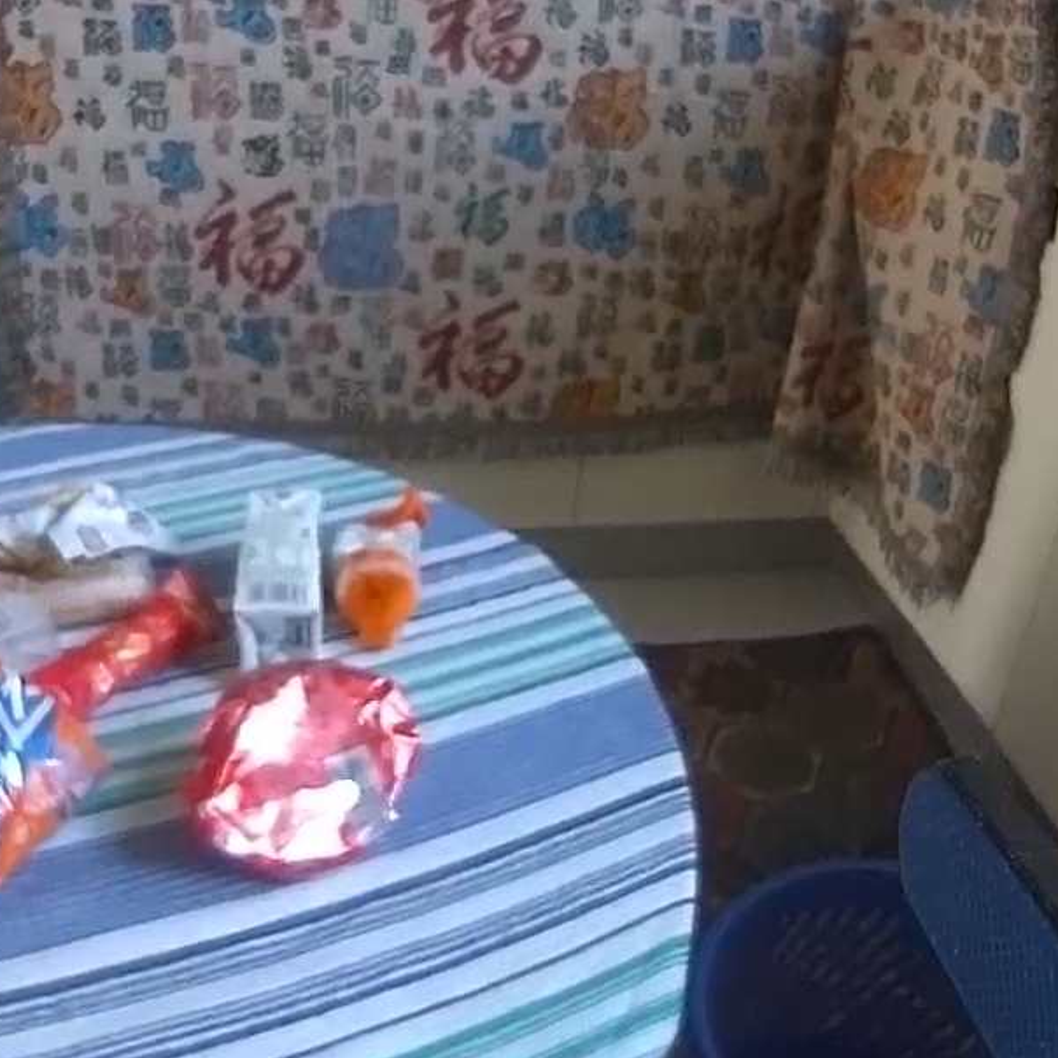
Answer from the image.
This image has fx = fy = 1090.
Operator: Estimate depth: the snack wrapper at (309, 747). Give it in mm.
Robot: Somewhere near 400 mm.
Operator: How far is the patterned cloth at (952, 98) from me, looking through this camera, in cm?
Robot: Somewhere near 95.6 cm.
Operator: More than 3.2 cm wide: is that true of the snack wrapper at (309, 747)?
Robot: yes
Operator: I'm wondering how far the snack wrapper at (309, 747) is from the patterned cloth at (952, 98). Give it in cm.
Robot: The distance is about 91.9 cm.
